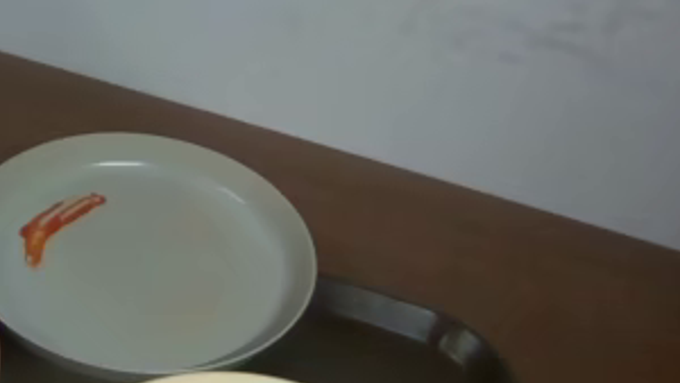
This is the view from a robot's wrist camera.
Can you tell if pixel x=230, y=311 is closer to the camera than pixel x=447, y=66? Reply YES or NO.
=> YES
what's the real distance pixel x=447, y=66 to pixel x=422, y=150
=> approximately 0.073 metres
Along the viewing direction, how far away is pixel x=162, y=21?
=> approximately 0.601 metres
Which is at less depth: pixel x=422, y=150 or pixel x=468, y=356?
=> pixel x=468, y=356
